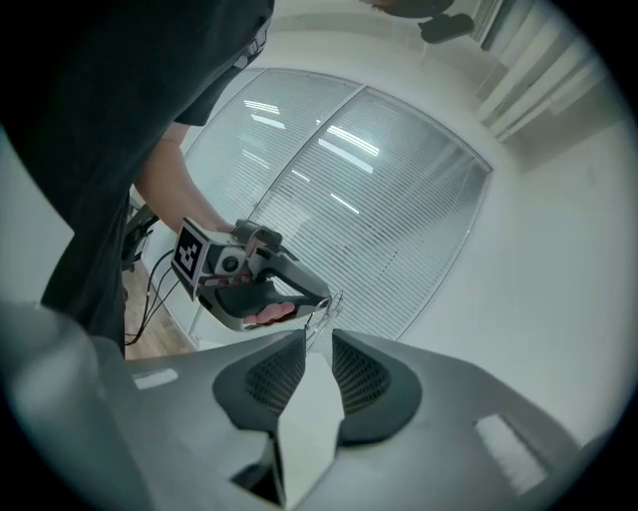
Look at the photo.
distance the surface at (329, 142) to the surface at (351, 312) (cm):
97.2
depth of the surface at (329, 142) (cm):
77.4
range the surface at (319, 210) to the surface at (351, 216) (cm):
17.0
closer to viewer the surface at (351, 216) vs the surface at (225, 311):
surface at (225, 311)
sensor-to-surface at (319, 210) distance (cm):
77.8
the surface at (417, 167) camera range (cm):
68.4
